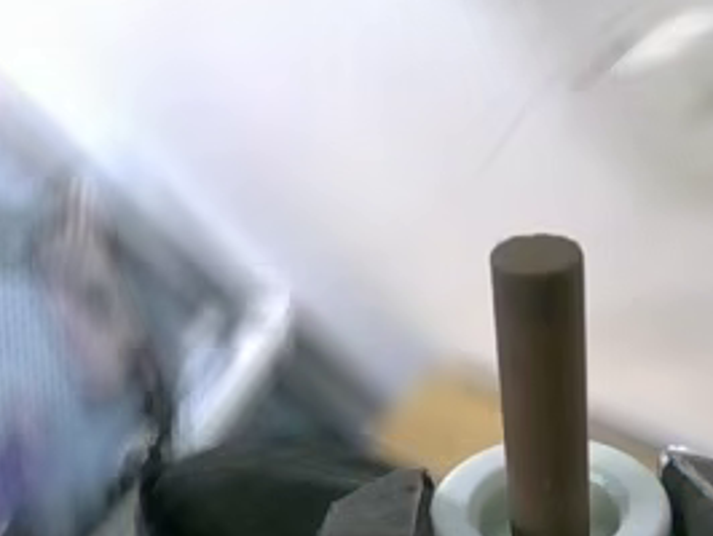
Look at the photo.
Operator: Which lies at the greater depth: the surface at (x=344, y=352) or the brown wick at (x=537, y=379)?
Robot: The surface at (x=344, y=352), by depth.
Operator: Let me know the depth of the surface at (x=679, y=478).
Robot: It's 0.093 m away.
Operator: Camera distance of the surface at (x=529, y=529)?
Robot: 0.087 m or so.
